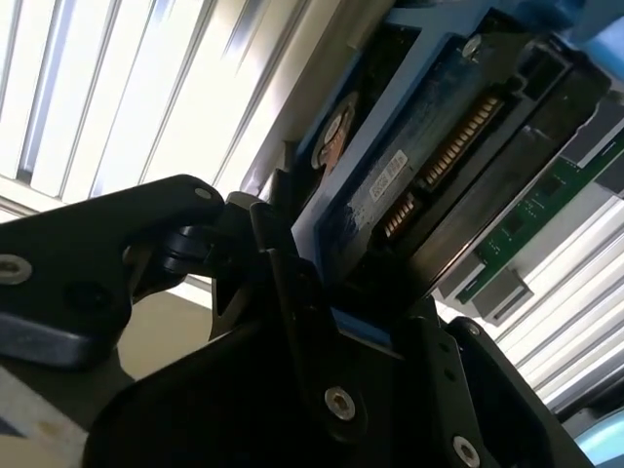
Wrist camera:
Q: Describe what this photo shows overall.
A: A black mechanical gripper with silver screws fills the lower part of a tilted view. Beyond it are a drive-like device with gold connector contacts, a blue holder and a green circuit board. Bright ribbed metallic surfaces appear on both sides.
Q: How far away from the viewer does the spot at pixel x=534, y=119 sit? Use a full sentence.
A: Seen from the camera, the spot at pixel x=534, y=119 lies at a depth of 7.7 centimeters.
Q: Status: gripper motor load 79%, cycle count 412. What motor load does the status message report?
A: 79%
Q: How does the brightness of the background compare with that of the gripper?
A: The ribbed background is very bright, while the gripper is dark and shadowed.
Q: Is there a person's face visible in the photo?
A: No, there isn't.
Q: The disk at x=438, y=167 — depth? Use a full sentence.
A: Relative to the camera, the disk at x=438, y=167 sits at a depth of 9.1 centimeters.
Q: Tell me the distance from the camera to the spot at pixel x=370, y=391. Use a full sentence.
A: Along the camera's viewing axis, the spot at pixel x=370, y=391 is 8.0 centimeters out.
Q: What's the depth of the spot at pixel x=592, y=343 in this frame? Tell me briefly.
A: The depth at the spot at pixel x=592, y=343 is 31.9 centimeters.
